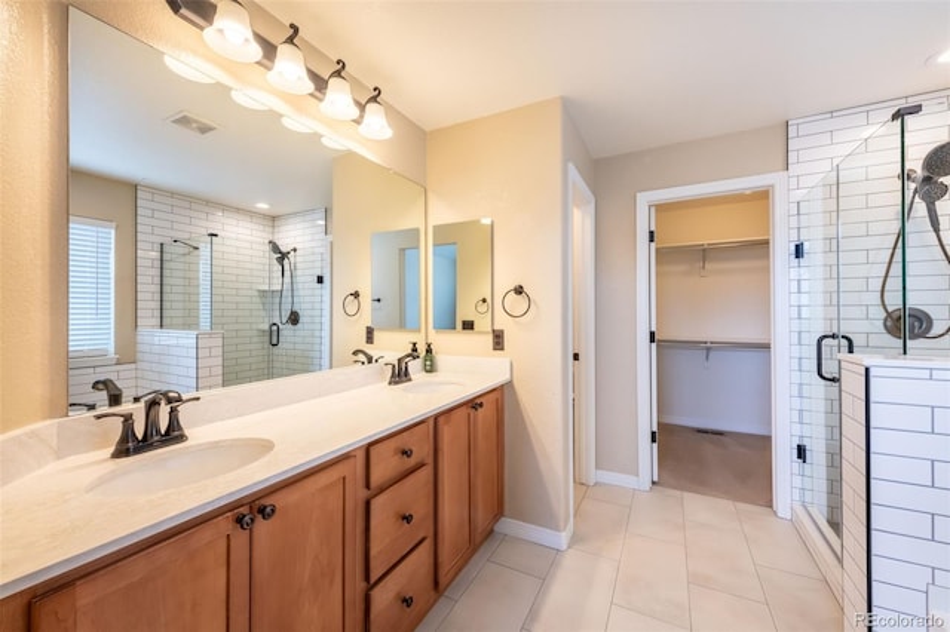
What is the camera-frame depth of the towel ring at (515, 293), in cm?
202.4
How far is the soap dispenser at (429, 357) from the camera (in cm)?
222.5
